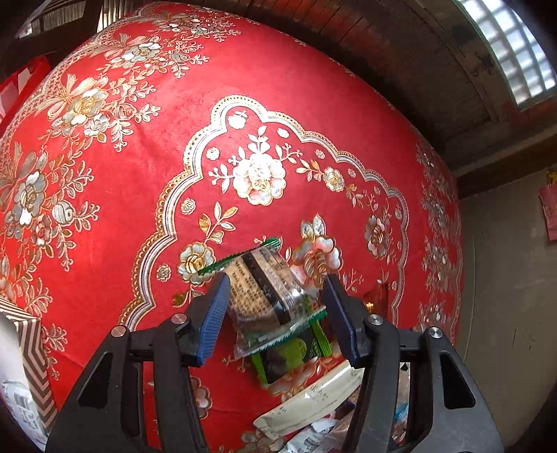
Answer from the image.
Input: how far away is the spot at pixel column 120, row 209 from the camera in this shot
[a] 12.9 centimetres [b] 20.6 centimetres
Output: a
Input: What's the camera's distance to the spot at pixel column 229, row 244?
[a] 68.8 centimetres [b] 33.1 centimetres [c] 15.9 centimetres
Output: c
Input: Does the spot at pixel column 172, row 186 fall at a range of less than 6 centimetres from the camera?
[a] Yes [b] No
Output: b
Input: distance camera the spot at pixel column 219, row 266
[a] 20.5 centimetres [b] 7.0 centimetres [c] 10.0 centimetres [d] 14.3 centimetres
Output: d
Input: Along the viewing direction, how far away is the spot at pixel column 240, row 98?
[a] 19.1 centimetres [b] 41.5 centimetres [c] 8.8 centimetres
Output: a
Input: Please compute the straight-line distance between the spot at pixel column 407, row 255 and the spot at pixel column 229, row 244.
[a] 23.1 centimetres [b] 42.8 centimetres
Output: a
